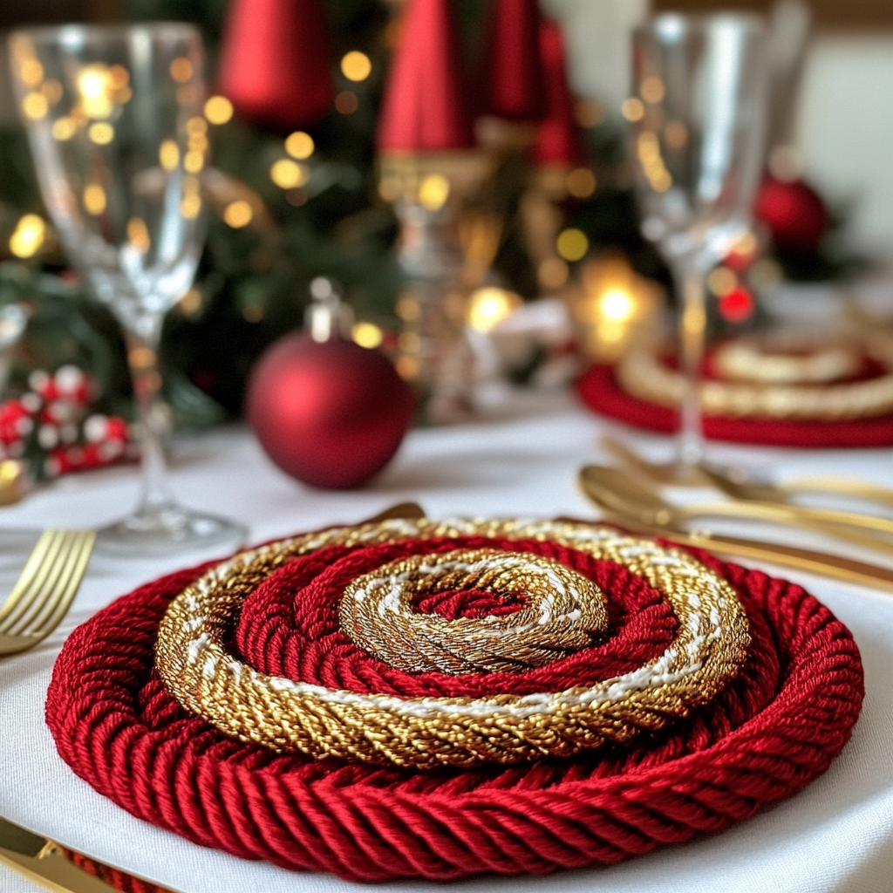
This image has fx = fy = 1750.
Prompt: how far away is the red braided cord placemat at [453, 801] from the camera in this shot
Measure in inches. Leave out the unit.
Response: 20.3

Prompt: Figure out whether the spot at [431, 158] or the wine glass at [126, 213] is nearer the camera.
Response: wine glass at [126, 213]

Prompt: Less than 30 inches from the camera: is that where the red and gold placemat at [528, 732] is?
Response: Yes.

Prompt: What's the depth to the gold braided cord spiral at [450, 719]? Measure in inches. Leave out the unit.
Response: 21.4

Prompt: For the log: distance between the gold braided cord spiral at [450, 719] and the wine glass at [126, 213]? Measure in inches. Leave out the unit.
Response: 14.0

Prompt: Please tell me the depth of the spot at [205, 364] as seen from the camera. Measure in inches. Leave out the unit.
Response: 42.3

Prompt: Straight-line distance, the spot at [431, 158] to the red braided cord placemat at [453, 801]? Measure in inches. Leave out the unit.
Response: 24.8

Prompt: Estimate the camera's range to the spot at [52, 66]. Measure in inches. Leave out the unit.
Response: 30.7

